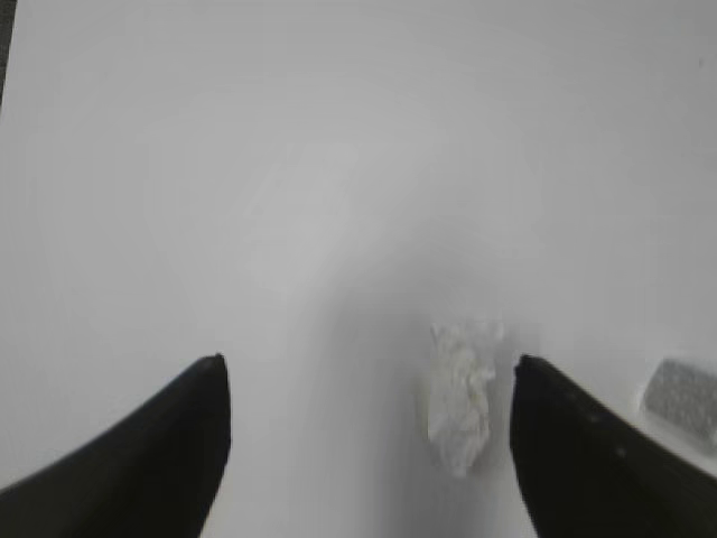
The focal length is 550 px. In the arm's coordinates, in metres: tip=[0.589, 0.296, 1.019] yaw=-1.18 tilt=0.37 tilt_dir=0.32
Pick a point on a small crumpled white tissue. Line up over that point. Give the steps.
Small crumpled white tissue: pixel (462, 393)
Where the gripper would land: (355, 304)
Error right in the picture ~ 0.068 m
Error up in the picture ~ -0.054 m
Picture right, in the arm's axes = (cos(yaw), sin(yaw)) = (cos(-1.18), sin(-1.18)) = (0.381, -0.925)
Picture up, in the arm's axes = (-sin(yaw), cos(yaw)) = (0.925, 0.381)
Move = error right * picture right + error up * picture up = 0.068 * (0.381, -0.925) + (-0.054) * (0.925, 0.381) = (-0.024, -0.083) m
Target = tip + move = (0.589, 0.296) + (-0.024, -0.083) = (0.565, 0.213) m
Length of the move = sqrt((-0.024)**2 + (-0.083)**2) = 0.086 m
Lined up before the move (within 0.02 m)? 0.086 >= 0.02, so no
